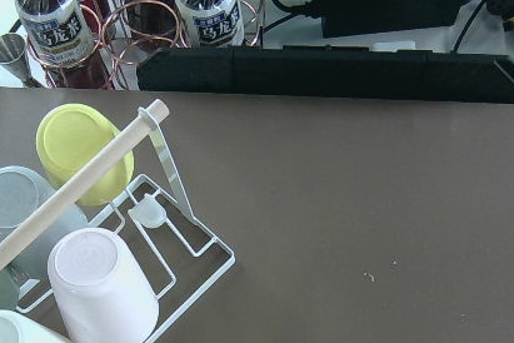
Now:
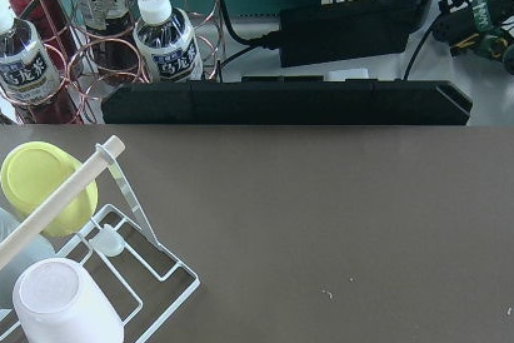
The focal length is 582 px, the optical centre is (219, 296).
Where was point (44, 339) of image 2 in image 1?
[78, 313]
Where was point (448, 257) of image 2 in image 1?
[498, 242]
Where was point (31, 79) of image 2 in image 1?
[65, 40]
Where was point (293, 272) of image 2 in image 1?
[333, 252]
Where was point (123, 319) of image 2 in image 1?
[156, 295]
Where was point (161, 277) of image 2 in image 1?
[196, 252]
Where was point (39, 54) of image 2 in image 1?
[74, 13]
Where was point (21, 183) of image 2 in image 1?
[58, 147]
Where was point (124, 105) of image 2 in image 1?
[161, 71]
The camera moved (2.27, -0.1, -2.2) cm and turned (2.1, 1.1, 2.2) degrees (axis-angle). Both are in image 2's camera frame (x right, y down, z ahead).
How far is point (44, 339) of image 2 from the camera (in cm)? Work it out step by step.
In image 1: (78, 313)
Lens distortion: small
Corrected for the turn = (78, 313) rotated by (-2.1, -1.1, -2.2) degrees = (67, 340)
Disparity in x = 67 - 44 = 23 px
Pixels from centre = 67 - 219 = -152 px
Depth = (focal length * move right - pixels from centre * move ahead) / disparity = (582 * 2.27 - (-152) * (-2.2)) / 23 = (1321.14 - 334.4) / 23 = 986.74 / 23 = 42.9 cm
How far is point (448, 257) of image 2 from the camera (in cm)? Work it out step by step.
In image 1: (498, 242)
Lens distortion: small
Corrected for the turn = (498, 242) rotated by (-2.1, -1.1, -2.2) degrees = (482, 254)
Disparity in x = 482 - 448 = 34 px
Pixels from centre = 482 - 219 = 263 px
Depth = (focal length * move right - pixels from centre * move ahead) / disparity = (582 * 2.27 - 263 * (-2.2)) / 34 = (1321.14 - (-578.6)) / 34 = 1899.74 / 34 = 55.9 cm
